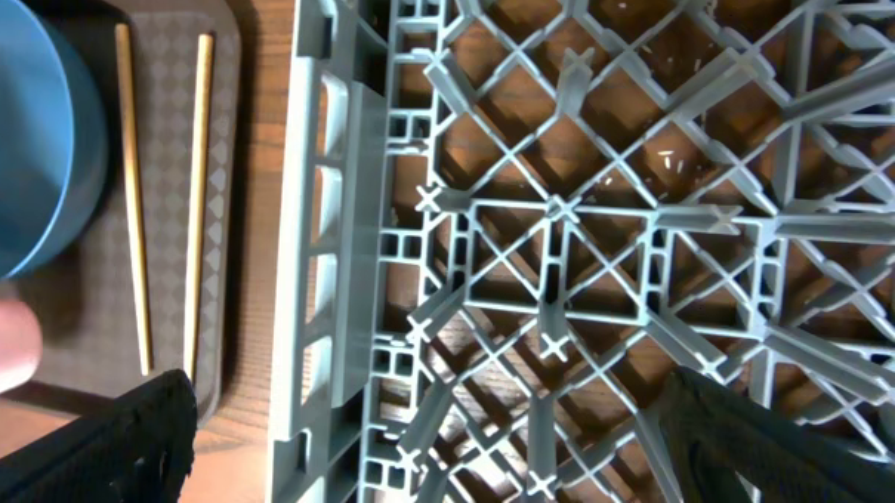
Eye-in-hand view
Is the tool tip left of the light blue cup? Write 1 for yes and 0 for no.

0

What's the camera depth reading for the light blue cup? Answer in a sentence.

The distance from the camera to the light blue cup is 35.1 centimetres.

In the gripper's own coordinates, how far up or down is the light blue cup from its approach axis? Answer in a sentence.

Viewed through the wrist-mounted camera, the light blue cup is displaced vertically from the gripper's boresight by 1.2 centimetres up.

